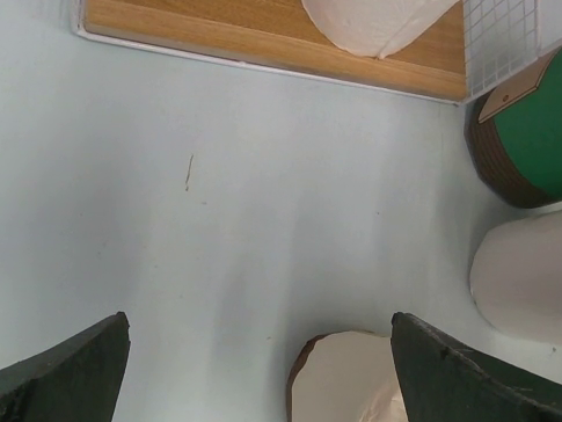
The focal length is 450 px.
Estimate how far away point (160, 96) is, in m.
0.299
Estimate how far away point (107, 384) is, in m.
0.128
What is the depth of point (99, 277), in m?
0.278
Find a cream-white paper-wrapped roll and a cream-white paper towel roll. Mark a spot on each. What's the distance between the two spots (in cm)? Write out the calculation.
Cream-white paper-wrapped roll: at (552, 273), depth ≈ 29.5 cm
Cream-white paper towel roll: at (369, 19), depth ≈ 30.0 cm
Difference in the image plane ≈ 20.7 cm
Depth difference = 30.0 − 29.5 = 0.5 cm
Distance = √(difference in the image plane² + depth difference²) = √(20.7² + 0.5²) = 20.7 cm
